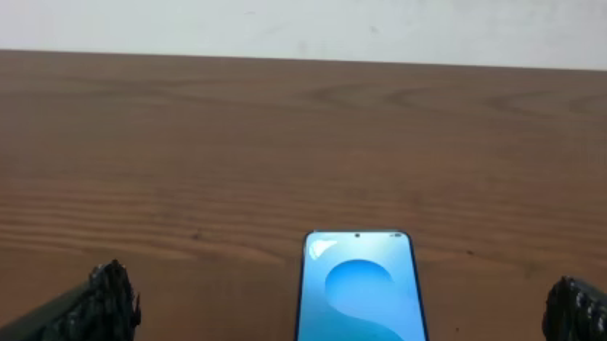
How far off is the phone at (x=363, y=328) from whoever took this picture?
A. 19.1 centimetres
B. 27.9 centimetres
B. 27.9 centimetres

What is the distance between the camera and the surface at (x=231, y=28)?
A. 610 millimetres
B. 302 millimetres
A. 610 millimetres

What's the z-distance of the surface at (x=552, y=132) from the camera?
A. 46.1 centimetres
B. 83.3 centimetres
A. 46.1 centimetres

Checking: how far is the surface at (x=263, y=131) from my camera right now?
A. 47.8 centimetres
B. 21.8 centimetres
A. 47.8 centimetres

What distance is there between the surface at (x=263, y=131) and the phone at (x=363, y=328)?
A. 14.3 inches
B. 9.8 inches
B. 9.8 inches

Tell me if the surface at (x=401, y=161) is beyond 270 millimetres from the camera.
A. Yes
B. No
A. Yes

